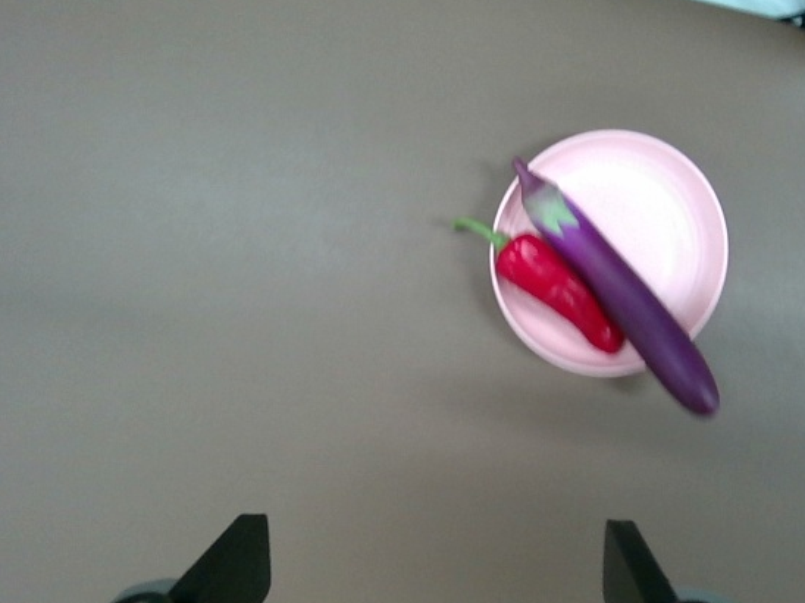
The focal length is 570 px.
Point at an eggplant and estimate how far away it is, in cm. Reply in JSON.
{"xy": [630, 302], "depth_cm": 44.2}
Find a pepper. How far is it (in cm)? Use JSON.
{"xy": [525, 261], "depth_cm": 44.5}
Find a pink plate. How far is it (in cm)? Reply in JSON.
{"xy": [642, 192], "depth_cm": 48.6}
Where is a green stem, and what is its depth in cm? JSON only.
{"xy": [500, 239], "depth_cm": 45.2}
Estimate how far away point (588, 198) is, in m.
0.49
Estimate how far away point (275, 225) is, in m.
0.48
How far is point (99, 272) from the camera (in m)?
0.48
